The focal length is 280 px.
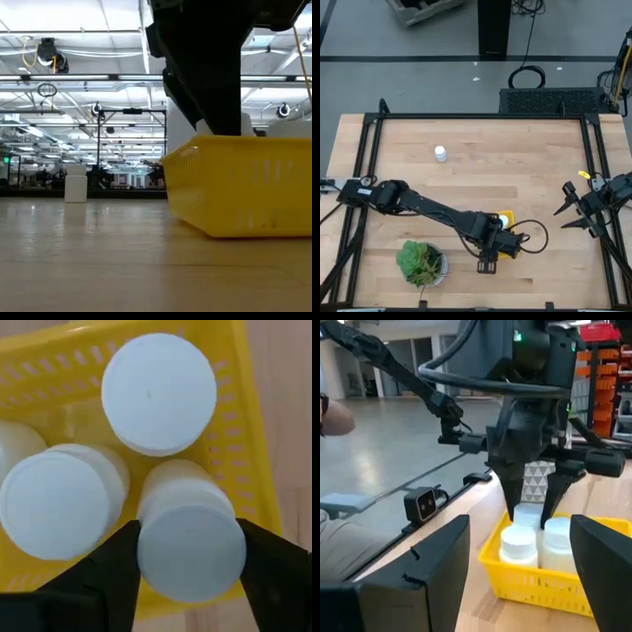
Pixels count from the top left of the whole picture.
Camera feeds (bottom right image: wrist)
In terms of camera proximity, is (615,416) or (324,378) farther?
(324,378)

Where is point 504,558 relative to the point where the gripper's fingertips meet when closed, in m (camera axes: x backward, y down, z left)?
(-0.173, 0.064, -0.013)

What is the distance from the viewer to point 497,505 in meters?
0.499

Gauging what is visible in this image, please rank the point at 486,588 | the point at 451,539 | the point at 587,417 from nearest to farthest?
the point at 451,539, the point at 486,588, the point at 587,417

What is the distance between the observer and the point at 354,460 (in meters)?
3.148

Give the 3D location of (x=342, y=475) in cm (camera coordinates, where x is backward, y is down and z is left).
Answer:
(-274.4, -0.3, 126.6)

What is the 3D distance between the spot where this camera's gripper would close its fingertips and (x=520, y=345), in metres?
0.177

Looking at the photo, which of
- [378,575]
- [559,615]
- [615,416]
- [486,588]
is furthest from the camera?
[615,416]

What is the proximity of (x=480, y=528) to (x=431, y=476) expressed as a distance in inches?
89.01

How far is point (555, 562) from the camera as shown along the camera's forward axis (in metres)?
0.271

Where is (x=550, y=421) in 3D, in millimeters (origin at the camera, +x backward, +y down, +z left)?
(-265, -51, -71)

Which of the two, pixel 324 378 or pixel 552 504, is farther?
pixel 324 378

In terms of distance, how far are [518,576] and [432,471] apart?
8.182 ft

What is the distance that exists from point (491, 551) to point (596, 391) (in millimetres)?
2702

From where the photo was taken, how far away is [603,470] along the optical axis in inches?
10.30

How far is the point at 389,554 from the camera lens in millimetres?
387

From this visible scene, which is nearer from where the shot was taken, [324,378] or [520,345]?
[520,345]

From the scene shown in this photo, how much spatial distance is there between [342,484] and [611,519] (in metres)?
2.604

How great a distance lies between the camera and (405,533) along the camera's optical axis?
0.434m

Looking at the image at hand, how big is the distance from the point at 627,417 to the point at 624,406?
109 mm

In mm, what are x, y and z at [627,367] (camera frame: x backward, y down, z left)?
(-2409, -962, -1338)

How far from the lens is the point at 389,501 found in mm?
2159

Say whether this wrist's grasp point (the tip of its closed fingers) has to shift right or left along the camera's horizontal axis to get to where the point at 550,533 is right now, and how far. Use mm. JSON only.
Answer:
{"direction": "right", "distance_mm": 58}

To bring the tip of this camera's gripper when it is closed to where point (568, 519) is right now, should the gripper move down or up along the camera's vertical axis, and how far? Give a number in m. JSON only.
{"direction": "down", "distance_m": 0.029}

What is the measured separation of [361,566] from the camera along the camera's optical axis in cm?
36.5

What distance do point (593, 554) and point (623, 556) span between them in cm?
1.5

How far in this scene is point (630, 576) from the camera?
0.212 feet
